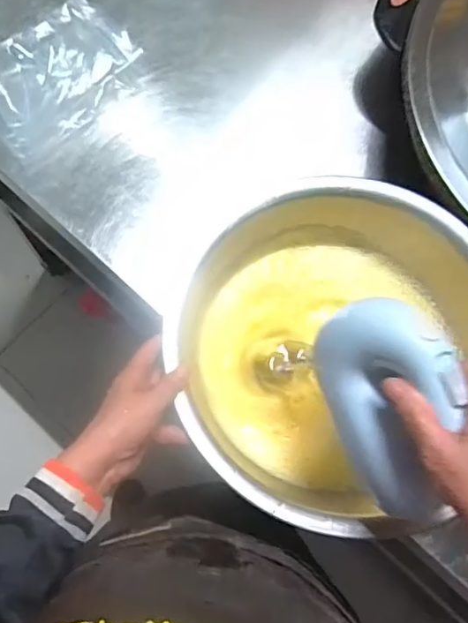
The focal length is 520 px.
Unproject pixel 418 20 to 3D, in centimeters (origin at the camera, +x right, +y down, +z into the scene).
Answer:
(20.6, -32.8, 61.2)

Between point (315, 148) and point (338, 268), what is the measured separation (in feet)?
0.603

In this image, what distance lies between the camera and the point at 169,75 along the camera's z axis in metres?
0.709

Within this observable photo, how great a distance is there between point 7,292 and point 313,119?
3.227 ft

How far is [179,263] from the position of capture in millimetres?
630

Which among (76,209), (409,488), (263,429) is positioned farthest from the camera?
(76,209)

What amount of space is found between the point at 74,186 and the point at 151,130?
4.96 inches

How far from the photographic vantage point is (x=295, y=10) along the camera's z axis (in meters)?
0.741

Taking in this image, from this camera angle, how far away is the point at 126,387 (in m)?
0.443

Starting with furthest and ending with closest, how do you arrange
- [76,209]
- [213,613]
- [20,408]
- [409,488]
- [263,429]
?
[20,408] > [76,209] > [263,429] > [409,488] > [213,613]

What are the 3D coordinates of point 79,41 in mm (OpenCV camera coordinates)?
(-207, -361, 682)

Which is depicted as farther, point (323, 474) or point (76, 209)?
point (76, 209)

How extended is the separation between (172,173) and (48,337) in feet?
2.863

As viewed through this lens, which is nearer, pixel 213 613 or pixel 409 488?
pixel 213 613

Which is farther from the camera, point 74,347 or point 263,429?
point 74,347

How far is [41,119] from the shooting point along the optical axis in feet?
2.134

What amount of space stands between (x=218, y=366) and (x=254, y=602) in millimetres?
248

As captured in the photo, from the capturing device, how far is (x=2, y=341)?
52.77 inches

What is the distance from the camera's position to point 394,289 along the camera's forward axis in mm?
603

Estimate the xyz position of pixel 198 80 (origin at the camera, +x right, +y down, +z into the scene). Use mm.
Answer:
(-50, -315, 711)

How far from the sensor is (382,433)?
40.5 cm

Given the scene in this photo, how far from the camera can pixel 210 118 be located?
0.693 meters

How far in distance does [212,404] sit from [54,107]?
43.5 centimetres
